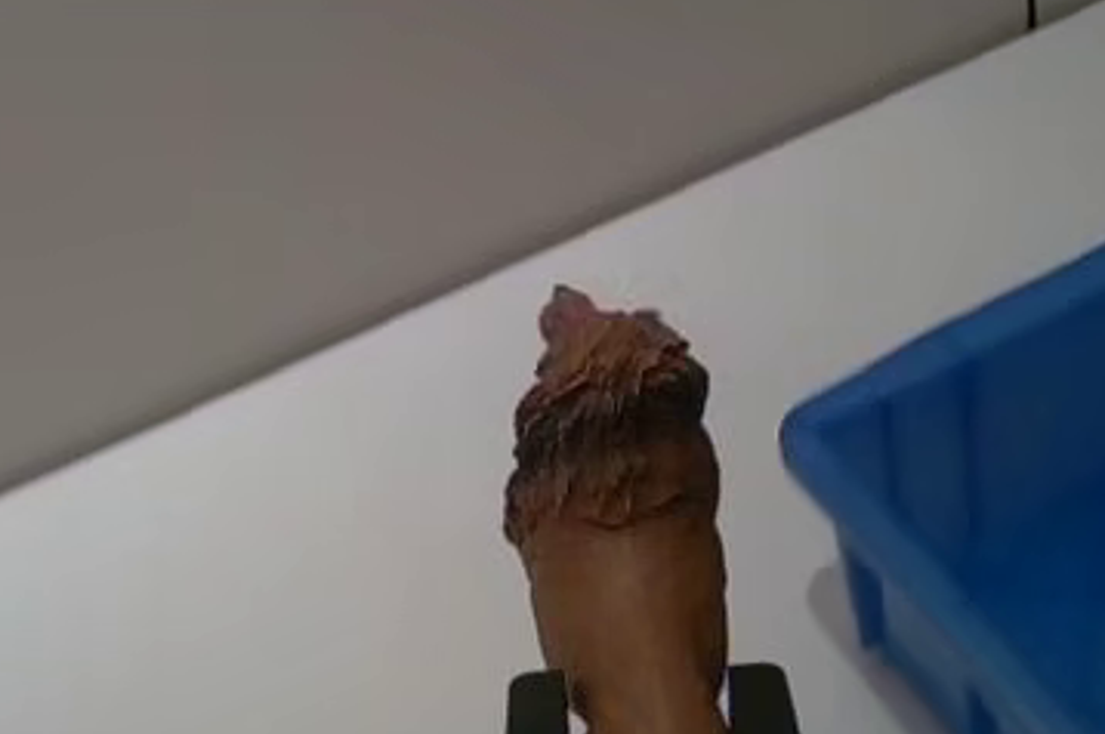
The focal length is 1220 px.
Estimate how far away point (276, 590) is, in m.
0.38
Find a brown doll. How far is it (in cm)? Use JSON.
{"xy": [609, 498], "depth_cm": 17.0}
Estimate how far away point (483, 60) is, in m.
0.47
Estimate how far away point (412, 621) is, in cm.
35.6
